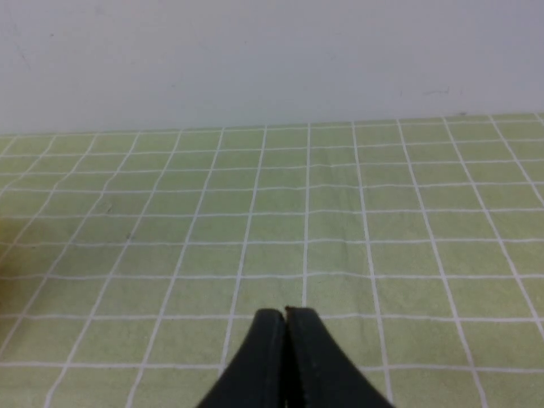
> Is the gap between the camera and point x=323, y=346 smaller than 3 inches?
No
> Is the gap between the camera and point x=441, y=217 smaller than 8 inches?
No
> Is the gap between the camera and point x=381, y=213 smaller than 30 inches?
Yes
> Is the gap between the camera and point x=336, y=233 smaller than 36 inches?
Yes
